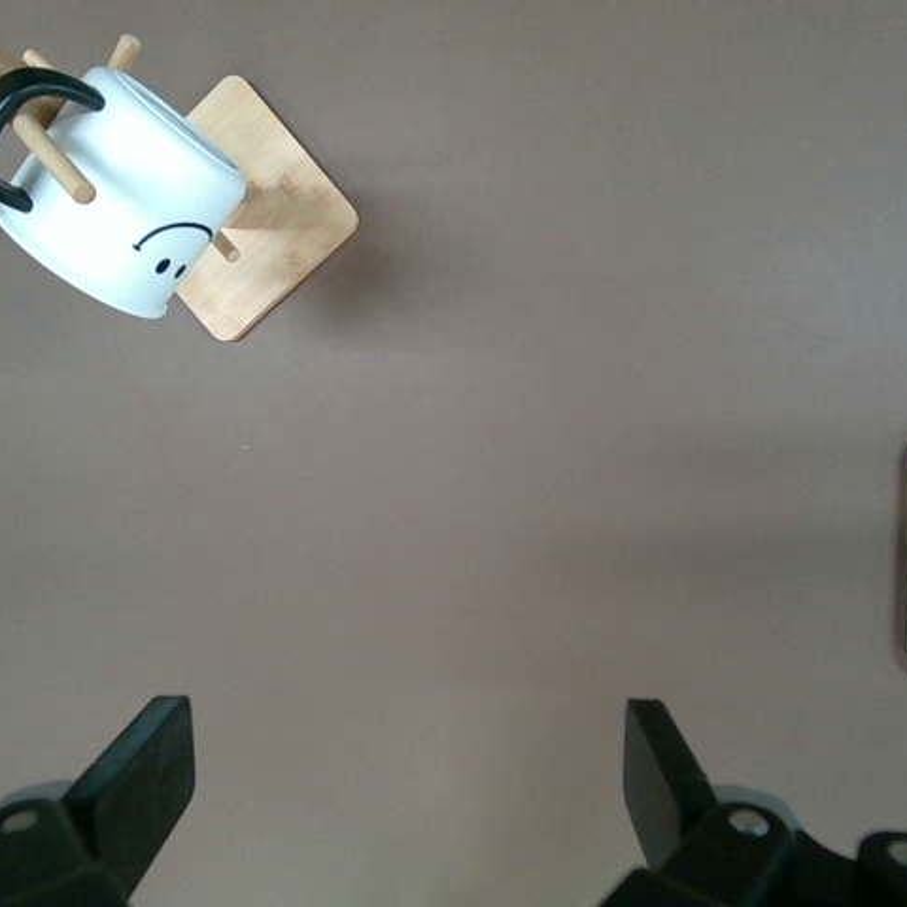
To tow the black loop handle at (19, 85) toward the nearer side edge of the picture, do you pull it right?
no
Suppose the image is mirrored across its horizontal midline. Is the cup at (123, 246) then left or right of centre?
left
